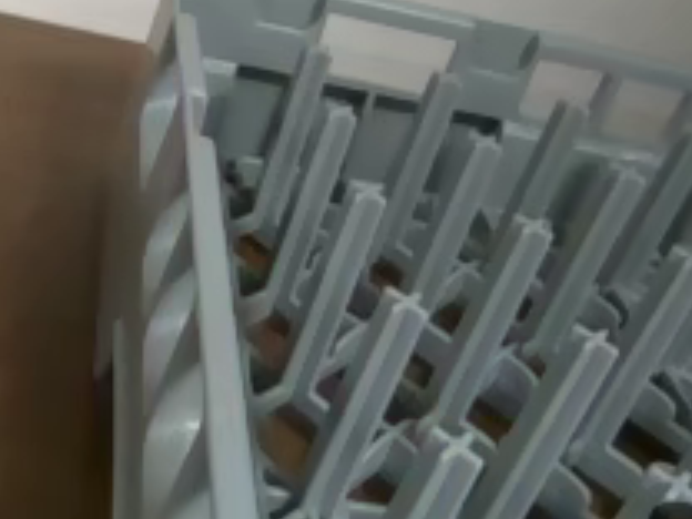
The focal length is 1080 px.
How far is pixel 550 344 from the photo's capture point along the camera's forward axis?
1.486 feet

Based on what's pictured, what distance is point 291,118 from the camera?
479mm

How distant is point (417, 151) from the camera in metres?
0.497

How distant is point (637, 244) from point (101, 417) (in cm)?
27.2

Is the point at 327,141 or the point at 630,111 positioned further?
the point at 630,111

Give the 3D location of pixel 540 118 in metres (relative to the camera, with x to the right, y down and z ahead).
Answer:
(0.086, -0.066, 0.520)

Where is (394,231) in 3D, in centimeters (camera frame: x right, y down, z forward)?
(1.8, -1.3, 47.8)

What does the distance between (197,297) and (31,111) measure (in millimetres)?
293

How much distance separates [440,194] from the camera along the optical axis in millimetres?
488

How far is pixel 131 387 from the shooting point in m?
0.291

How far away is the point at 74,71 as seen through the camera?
55.0 centimetres

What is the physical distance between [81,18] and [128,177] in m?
0.234

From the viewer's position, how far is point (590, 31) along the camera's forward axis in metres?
0.649

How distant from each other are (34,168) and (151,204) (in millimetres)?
152

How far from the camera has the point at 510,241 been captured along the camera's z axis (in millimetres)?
351

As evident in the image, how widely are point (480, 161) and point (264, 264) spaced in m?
0.105

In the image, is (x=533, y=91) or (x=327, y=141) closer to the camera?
(x=327, y=141)

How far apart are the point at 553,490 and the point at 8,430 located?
0.572ft

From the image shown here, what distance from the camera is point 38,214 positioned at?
0.434m

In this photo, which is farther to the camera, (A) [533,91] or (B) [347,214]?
(A) [533,91]

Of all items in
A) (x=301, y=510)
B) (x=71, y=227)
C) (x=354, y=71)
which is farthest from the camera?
(x=354, y=71)

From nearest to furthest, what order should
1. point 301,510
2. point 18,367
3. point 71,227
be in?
point 301,510 < point 18,367 < point 71,227

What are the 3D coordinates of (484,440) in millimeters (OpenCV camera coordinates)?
(44, 60, 389)
